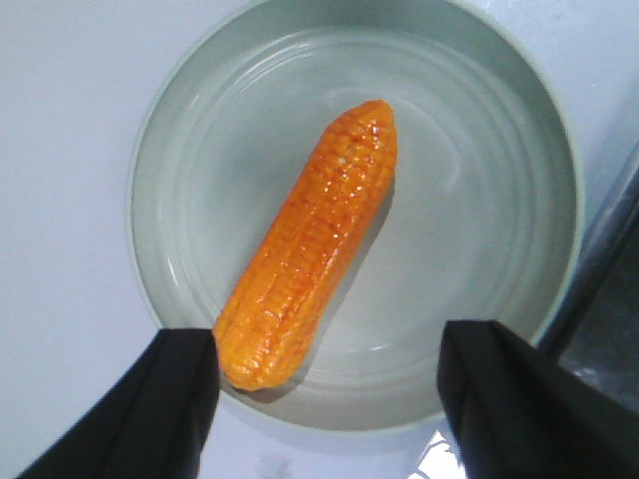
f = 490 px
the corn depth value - 198 millimeters
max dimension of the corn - 132 millimeters
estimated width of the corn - 36 millimeters
